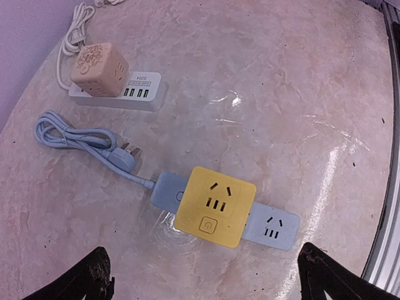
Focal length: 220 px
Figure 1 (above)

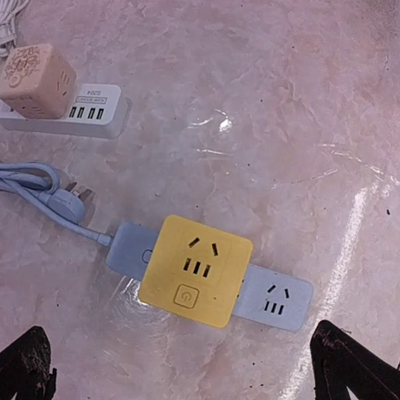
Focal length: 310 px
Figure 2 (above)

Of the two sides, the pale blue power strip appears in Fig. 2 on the right.
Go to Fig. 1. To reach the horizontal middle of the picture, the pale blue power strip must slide left.
